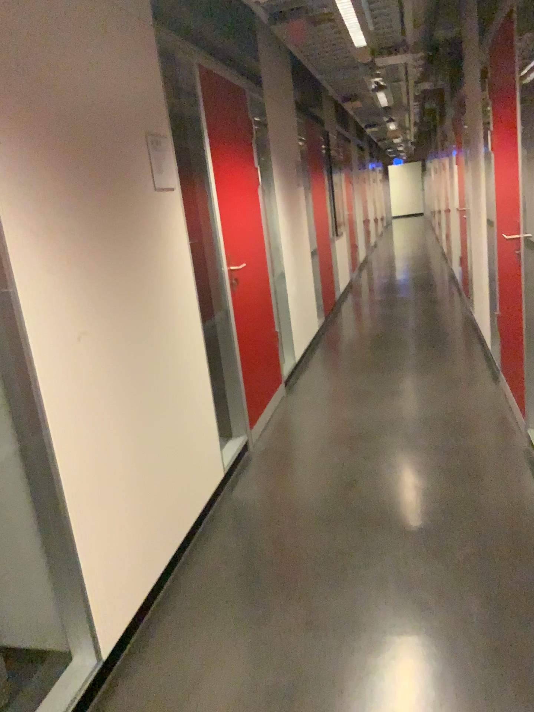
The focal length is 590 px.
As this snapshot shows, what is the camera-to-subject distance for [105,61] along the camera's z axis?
2.07 meters

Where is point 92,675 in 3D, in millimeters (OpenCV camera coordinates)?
(-524, 988, 1793)

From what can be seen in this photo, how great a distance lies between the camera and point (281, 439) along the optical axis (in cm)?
359

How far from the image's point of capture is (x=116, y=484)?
6.51 feet

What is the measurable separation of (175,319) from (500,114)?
6.55 ft

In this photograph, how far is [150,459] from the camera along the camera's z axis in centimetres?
223

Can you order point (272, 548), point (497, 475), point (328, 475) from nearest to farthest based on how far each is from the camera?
point (272, 548)
point (497, 475)
point (328, 475)

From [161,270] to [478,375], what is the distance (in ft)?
8.74

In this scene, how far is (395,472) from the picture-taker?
296cm

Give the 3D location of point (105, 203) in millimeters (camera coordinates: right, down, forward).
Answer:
(-546, -495, 2029)

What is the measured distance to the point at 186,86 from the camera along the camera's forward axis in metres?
2.97

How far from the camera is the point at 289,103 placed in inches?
196

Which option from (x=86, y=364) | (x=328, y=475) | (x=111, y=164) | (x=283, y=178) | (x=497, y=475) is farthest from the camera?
(x=283, y=178)

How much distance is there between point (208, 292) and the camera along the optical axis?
3143mm

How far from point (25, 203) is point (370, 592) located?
5.55 ft

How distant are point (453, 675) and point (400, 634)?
0.21m

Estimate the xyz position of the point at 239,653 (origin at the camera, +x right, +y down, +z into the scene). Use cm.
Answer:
(-8, 97, 189)

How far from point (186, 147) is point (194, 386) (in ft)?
4.05

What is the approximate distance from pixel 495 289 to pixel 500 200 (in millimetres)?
709

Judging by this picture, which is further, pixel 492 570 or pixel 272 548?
pixel 272 548

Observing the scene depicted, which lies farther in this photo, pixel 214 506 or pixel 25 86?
pixel 214 506

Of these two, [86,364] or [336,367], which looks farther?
[336,367]

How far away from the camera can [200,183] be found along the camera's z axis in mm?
3129
